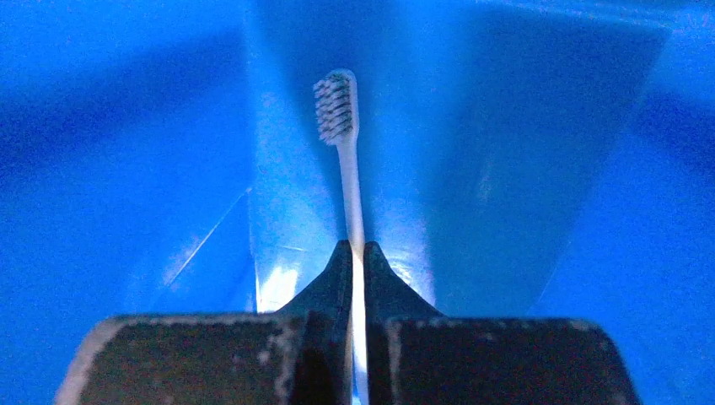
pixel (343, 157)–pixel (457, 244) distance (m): 0.059
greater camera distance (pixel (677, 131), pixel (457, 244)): pixel (457, 244)
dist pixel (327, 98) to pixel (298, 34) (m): 0.022
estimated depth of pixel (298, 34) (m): 0.114
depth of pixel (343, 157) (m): 0.133
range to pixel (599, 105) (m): 0.116
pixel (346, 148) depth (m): 0.131
